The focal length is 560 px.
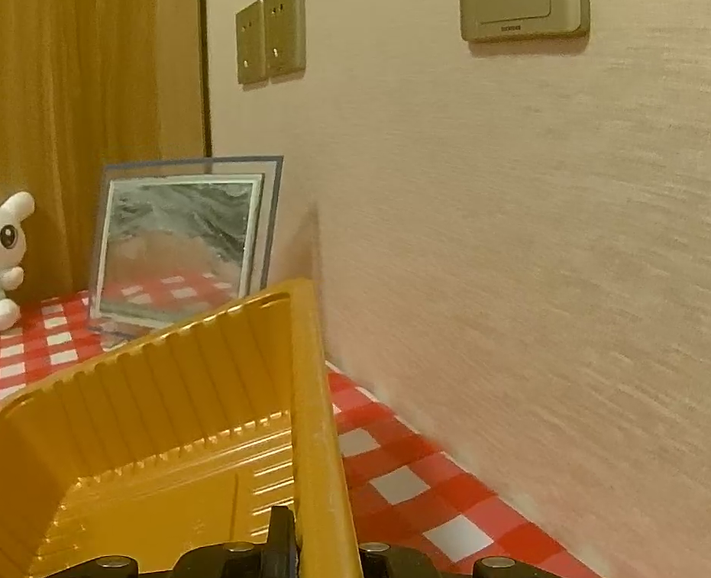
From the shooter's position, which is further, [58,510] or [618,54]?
[58,510]

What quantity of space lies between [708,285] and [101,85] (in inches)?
26.85

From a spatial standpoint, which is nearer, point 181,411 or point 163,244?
point 181,411

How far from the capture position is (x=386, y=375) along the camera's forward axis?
1.358 feet

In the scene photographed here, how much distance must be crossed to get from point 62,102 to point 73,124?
33 mm

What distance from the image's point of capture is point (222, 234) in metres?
0.47

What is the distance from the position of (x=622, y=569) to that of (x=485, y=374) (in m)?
0.13

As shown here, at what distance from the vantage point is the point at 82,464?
25.0 centimetres

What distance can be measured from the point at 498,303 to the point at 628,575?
15.6 centimetres

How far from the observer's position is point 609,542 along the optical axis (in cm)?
23.7

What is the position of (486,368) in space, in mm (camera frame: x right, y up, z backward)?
(75, -43, -316)

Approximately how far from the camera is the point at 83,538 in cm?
20.6

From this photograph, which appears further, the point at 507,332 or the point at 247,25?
the point at 247,25

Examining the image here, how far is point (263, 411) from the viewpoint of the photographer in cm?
26.1

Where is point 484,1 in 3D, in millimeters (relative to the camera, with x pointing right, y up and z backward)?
(67, 148, -260)

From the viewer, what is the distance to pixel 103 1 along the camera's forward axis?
60.8 cm

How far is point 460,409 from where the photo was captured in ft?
1.11
